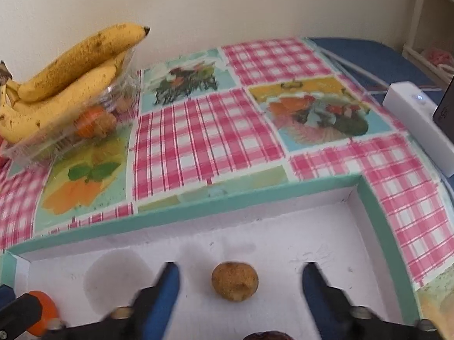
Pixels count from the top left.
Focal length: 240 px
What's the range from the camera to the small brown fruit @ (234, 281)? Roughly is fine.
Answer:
Approx. 5 inches
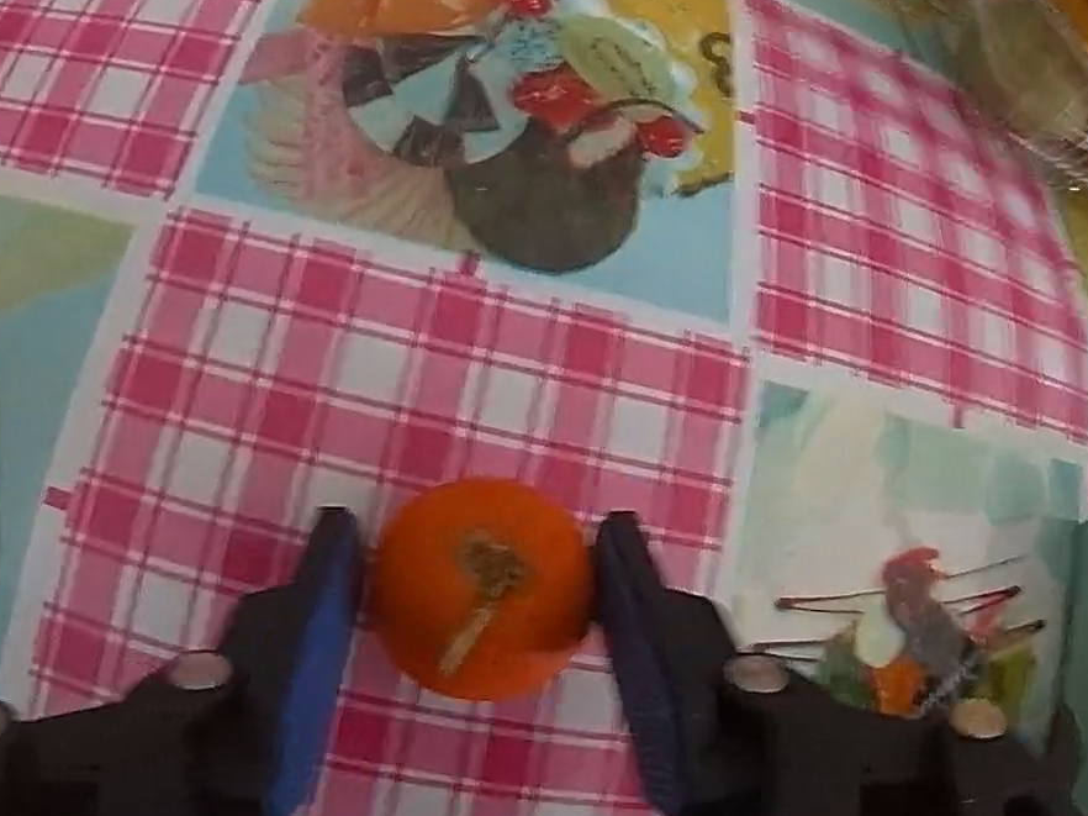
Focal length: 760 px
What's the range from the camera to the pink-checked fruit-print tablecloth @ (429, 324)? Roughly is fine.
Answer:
Approx. 6 inches
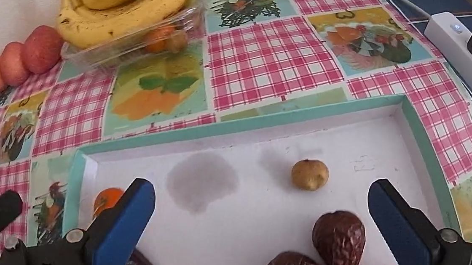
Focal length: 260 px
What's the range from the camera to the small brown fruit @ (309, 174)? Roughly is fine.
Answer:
Approx. 7 inches
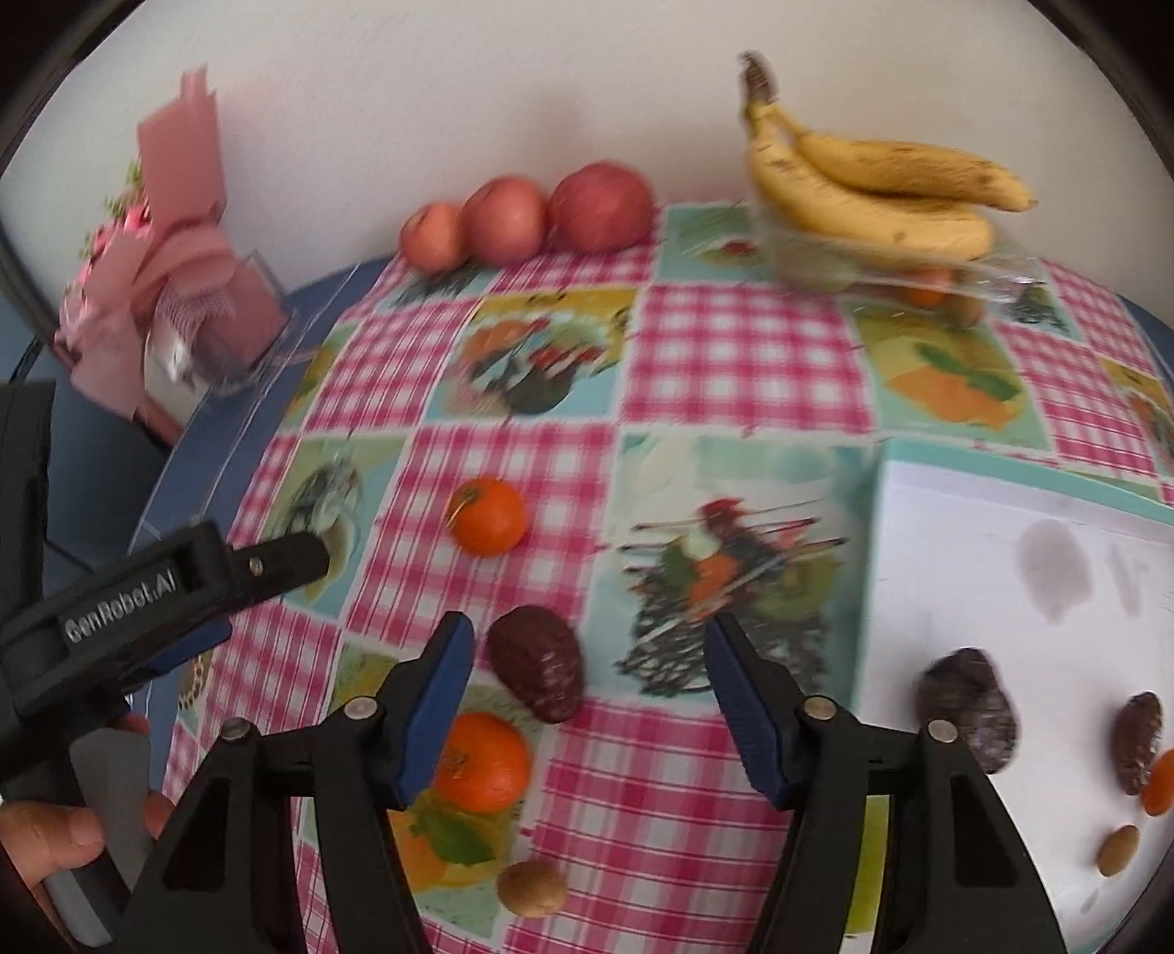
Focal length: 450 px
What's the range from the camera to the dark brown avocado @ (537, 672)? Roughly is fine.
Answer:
Approx. 6 inches
